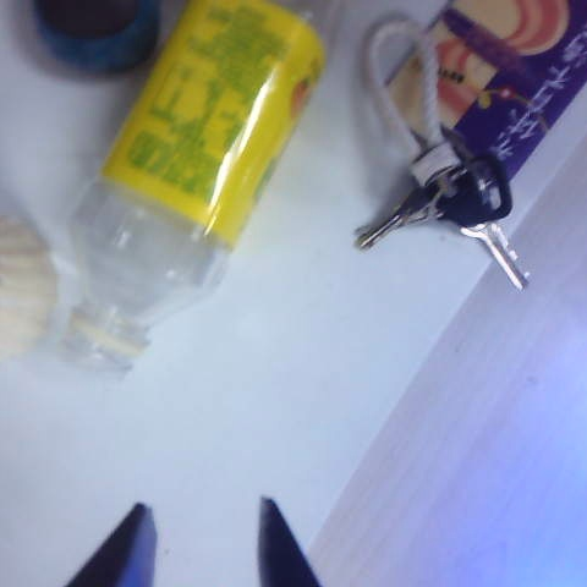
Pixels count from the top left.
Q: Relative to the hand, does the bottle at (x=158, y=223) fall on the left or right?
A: Left, no doubt.
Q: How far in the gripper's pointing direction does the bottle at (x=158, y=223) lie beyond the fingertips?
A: 11.9 cm along the approach axis.
